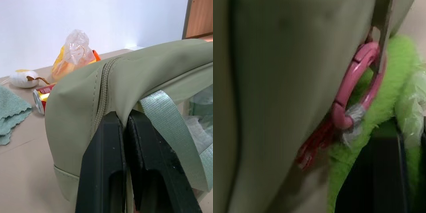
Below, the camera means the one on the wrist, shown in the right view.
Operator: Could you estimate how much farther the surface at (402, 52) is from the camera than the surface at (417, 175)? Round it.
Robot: Just about 2 cm.
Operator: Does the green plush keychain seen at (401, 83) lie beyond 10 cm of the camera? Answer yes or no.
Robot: no
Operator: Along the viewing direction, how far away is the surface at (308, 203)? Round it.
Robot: It's 10 cm away.
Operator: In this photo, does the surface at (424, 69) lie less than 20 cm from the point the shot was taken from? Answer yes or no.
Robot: yes
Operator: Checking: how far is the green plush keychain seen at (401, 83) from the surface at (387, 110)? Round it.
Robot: ~1 cm
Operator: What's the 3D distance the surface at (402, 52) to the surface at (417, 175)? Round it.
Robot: Best guess: 4 cm.
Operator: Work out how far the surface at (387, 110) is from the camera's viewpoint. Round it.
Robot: It's about 8 cm away.
